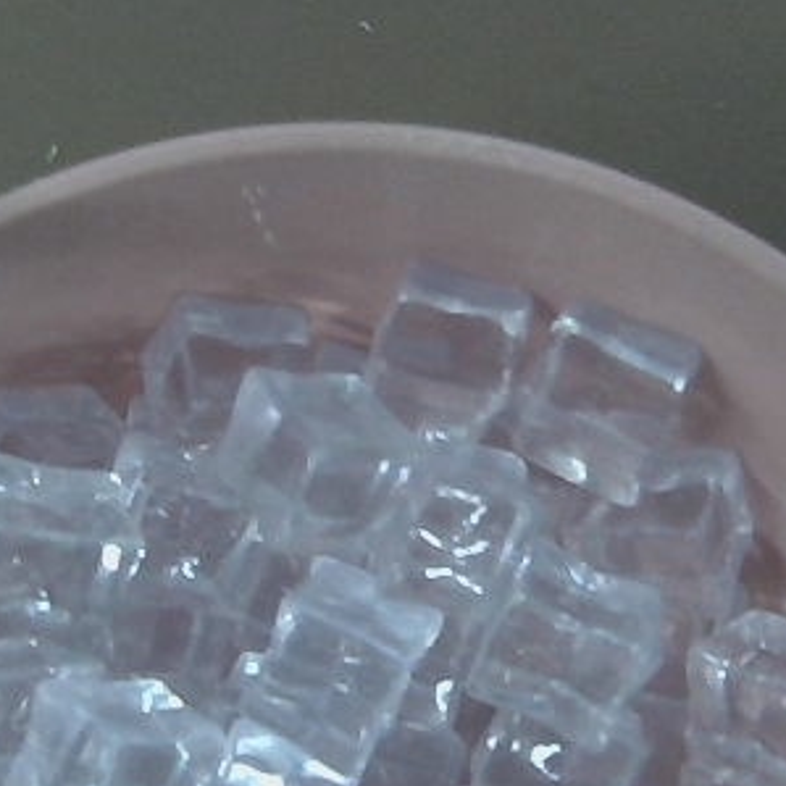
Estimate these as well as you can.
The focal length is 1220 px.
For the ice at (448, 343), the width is 2.2 centimetres.
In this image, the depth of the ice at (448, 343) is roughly 19.3 centimetres.
